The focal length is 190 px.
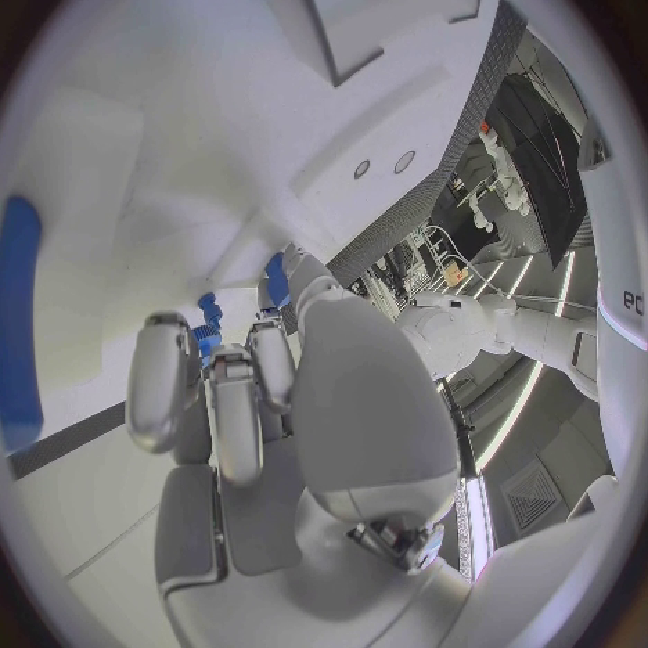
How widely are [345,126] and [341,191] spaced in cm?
4.5

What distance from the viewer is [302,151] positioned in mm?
75

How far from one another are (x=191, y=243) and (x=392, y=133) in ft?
0.411

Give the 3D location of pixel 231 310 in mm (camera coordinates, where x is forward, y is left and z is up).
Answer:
(174, 92, 11)

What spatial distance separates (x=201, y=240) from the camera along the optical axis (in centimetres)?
7.8

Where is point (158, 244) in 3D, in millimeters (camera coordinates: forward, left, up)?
(59, 70, 28)

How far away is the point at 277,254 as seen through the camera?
13.7cm

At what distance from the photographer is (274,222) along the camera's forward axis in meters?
0.108

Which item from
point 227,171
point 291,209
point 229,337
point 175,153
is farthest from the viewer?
point 229,337

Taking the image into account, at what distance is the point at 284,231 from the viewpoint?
0.123 metres

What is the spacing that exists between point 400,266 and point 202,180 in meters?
0.783

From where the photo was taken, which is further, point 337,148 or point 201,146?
point 337,148

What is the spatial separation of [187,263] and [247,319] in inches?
5.80

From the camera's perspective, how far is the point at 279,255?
0.442ft

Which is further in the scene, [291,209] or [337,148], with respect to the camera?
[291,209]

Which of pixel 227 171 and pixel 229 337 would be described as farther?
pixel 229 337

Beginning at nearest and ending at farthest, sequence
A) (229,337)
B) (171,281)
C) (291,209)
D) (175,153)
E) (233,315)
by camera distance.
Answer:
(175,153) → (171,281) → (291,209) → (233,315) → (229,337)

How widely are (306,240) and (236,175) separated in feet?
0.295

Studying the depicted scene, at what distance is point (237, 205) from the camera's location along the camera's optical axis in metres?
0.078

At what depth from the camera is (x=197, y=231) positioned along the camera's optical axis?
7.2 centimetres

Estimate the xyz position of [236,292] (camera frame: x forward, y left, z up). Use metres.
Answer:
(0.149, 0.075, 0.021)

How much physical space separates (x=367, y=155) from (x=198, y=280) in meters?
0.122

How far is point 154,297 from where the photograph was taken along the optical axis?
7.8 centimetres
